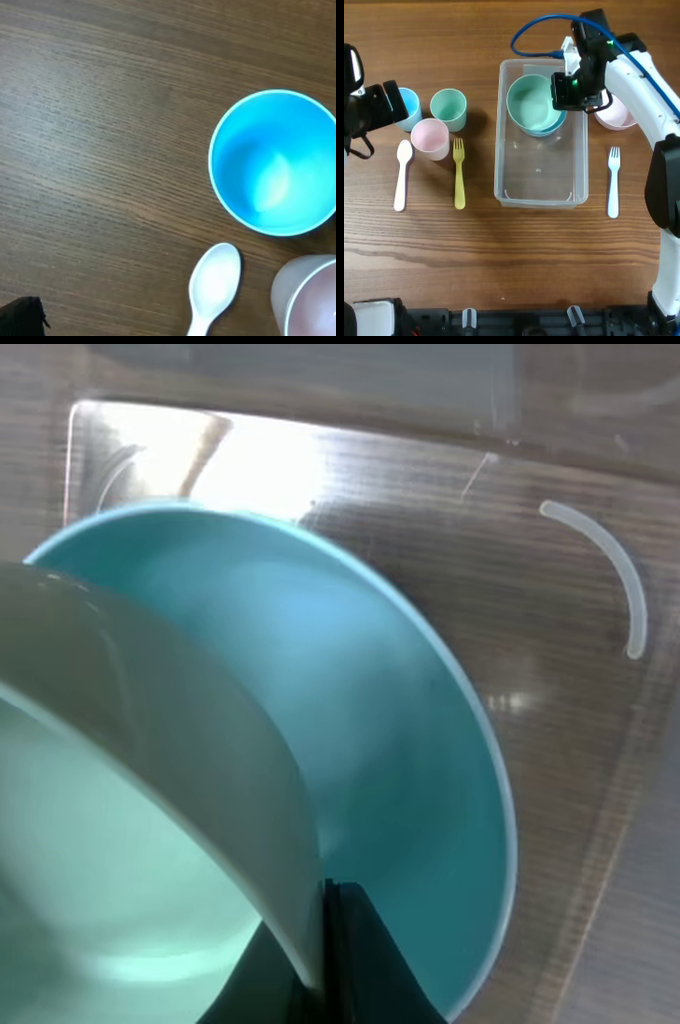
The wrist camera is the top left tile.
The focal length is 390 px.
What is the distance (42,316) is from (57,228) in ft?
0.615

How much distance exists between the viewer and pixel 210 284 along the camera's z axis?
264 millimetres

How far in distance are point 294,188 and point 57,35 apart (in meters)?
0.204

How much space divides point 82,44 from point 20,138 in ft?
0.265

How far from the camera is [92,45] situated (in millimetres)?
297

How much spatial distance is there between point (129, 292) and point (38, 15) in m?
0.210

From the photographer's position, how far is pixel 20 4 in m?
0.303

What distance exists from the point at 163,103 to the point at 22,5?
12.4cm

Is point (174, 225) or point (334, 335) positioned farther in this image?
point (174, 225)

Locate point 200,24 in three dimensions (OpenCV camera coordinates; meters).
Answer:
(0.026, -0.108, 0.295)

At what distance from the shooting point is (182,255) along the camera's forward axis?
275 mm

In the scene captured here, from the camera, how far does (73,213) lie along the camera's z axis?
0.928ft

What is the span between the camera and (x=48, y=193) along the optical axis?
285 millimetres

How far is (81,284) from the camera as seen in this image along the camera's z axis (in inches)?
10.90

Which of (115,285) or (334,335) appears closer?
(334,335)

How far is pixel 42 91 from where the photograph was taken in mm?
294

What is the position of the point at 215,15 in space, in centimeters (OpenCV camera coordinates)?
(3.6, -11.6, 29.5)

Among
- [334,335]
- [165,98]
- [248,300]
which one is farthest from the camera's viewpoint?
[165,98]

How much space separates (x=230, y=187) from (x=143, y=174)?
2.47 inches

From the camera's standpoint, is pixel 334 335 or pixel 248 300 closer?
pixel 334 335

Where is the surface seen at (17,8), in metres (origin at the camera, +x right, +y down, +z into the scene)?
(-0.107, -0.115, 0.303)

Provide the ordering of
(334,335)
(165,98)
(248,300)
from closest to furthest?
(334,335)
(248,300)
(165,98)

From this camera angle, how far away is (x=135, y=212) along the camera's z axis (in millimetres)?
281
